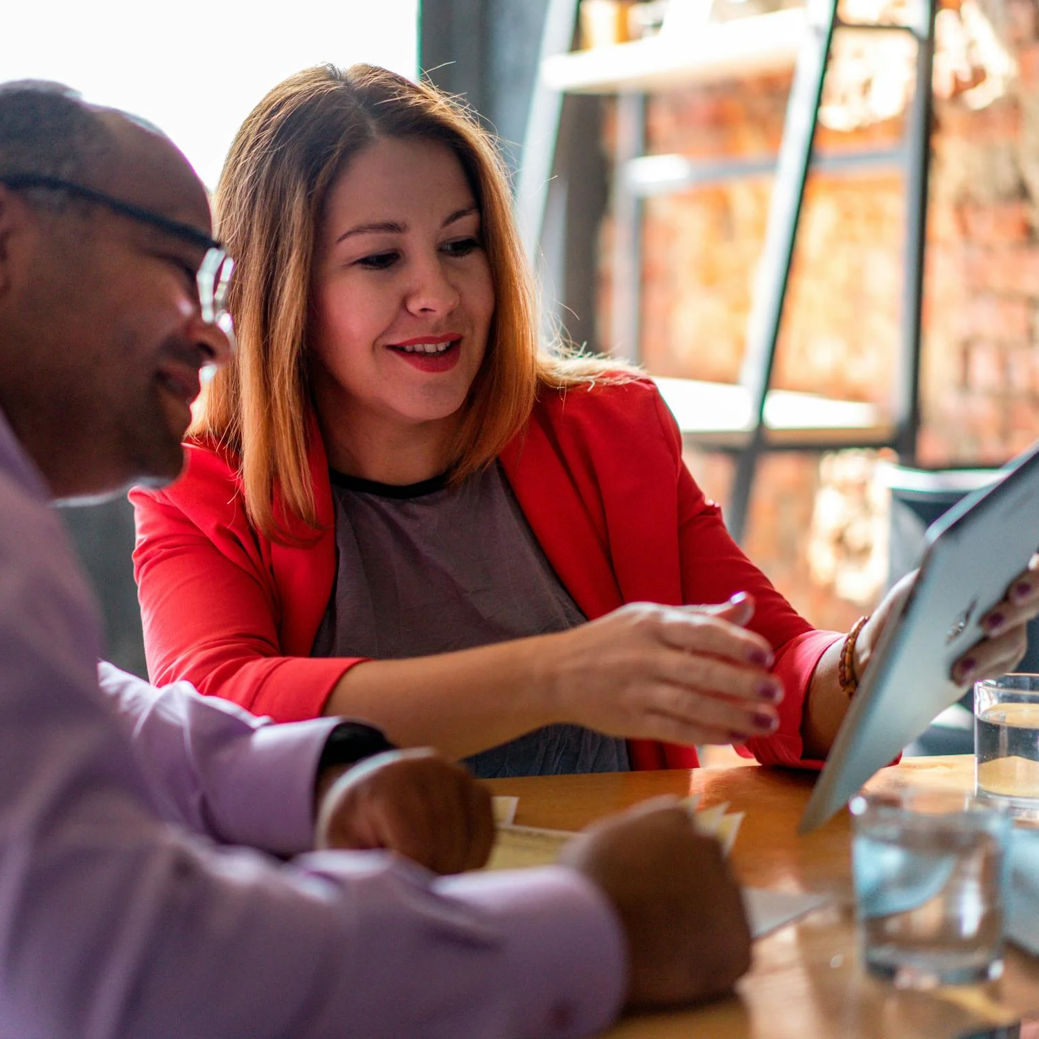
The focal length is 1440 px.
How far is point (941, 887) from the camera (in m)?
0.770
